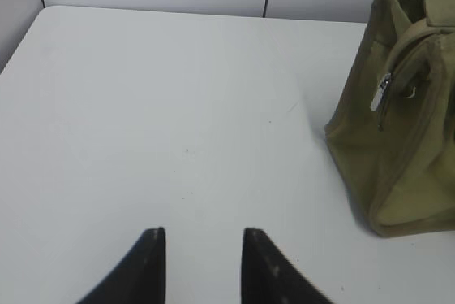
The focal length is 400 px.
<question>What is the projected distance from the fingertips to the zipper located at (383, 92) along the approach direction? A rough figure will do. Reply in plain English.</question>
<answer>The gripper's remaining advance to be level with the zipper located at (383, 92) is 268 mm.</answer>
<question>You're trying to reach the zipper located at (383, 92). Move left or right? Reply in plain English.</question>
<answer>Horizontally, the zipper located at (383, 92) is offset from the gripper to the right.</answer>
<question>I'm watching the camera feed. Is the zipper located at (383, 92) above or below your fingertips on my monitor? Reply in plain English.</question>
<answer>The zipper located at (383, 92) appears above the fingertips in the 2D image.</answer>
